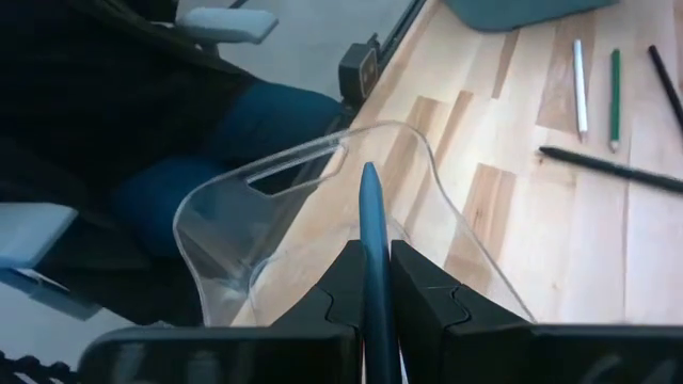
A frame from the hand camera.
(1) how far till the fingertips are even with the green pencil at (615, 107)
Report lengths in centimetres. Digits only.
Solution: 28.4
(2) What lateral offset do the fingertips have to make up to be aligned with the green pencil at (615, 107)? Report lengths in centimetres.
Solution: 28.3 to the right
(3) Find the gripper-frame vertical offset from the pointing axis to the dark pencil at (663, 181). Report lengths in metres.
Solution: 0.045 down
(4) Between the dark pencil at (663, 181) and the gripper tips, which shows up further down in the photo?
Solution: the gripper tips
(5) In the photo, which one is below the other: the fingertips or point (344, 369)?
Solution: point (344, 369)
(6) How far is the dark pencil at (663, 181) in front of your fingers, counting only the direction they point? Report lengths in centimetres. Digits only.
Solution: 20.1
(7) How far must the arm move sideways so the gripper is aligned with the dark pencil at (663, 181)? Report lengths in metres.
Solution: 0.281 to the right
